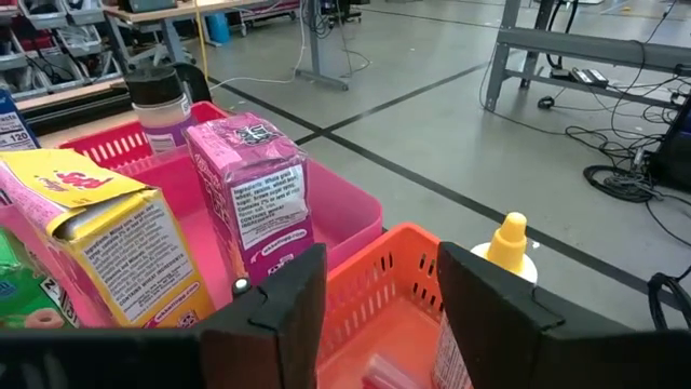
- If you measured straight from the yellow-pink carton at [103, 243] to the purple carton at [254, 185] with a ruler, what would you get?
- ~0.062 metres
- Along the viewing direction, how far away is the yellow-pink carton at [103, 243]?
- Close to 0.135 metres.
- What is the depth value of the surface at [373, 132]?
- Looks like 2.295 metres.
- What's the distance between the orange tray at [374, 286] and the orange bottle at [502, 243]?
- approx 0.106 metres
